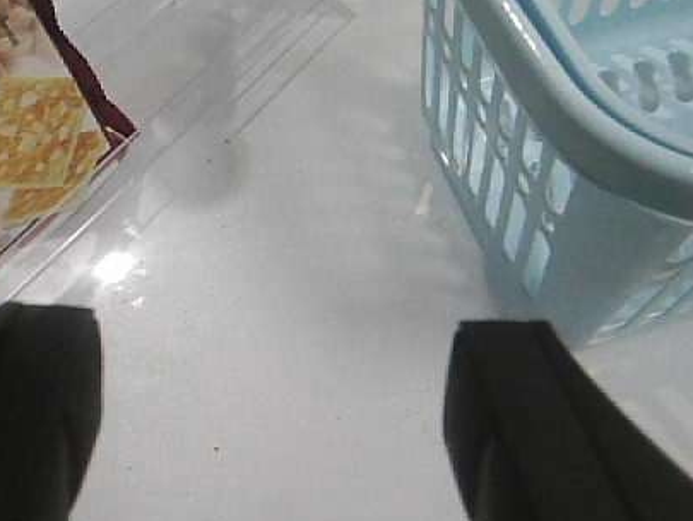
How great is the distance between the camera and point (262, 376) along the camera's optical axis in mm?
394

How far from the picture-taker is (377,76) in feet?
1.585

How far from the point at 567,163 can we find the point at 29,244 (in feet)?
0.878

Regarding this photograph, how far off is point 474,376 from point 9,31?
0.315m

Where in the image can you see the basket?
(591, 60)

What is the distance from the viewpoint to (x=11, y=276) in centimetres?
40.3

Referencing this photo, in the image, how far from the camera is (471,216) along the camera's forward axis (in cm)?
42.7

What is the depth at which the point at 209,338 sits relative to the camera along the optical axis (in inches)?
15.80

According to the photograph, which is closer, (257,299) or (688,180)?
(688,180)

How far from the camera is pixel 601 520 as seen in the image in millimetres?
81

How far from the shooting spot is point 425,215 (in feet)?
1.438

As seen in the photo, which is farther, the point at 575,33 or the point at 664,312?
the point at 575,33

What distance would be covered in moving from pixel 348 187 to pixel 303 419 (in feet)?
0.414

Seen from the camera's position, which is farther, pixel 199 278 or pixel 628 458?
pixel 199 278

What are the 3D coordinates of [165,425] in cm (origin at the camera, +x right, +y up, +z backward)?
(-8.1, -7.4, -38.1)

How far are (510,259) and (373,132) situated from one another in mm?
116

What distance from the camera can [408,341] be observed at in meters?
0.404

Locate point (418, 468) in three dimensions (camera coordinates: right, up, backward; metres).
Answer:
(0.030, -0.089, -0.377)
